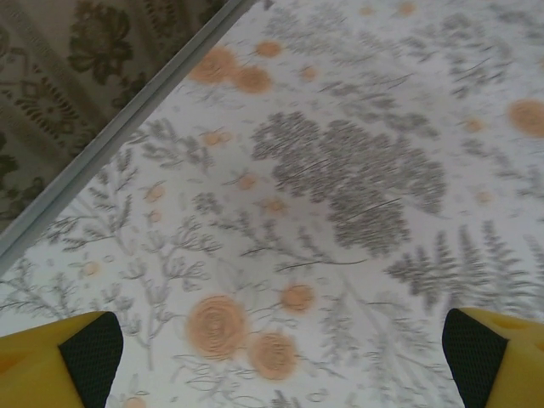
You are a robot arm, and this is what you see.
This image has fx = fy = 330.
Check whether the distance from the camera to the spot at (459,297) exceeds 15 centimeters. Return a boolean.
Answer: true
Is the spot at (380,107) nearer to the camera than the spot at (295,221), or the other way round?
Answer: the spot at (295,221)
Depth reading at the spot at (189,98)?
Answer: roughly 28.5 centimeters
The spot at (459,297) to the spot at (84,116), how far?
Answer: roughly 33.9 centimeters
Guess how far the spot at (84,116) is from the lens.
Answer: roughly 29.7 centimeters
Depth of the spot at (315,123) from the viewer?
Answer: roughly 27.6 centimeters
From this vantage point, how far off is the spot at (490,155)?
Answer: roughly 26.6 centimeters
